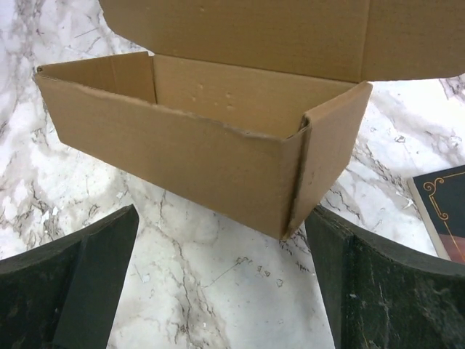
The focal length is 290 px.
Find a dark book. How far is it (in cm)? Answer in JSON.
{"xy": [438, 192], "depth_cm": 22.8}
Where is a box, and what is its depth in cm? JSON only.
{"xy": [240, 119], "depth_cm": 21.0}
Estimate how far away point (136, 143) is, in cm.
14.3
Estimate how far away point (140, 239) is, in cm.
25.8
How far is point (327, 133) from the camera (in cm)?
11.3
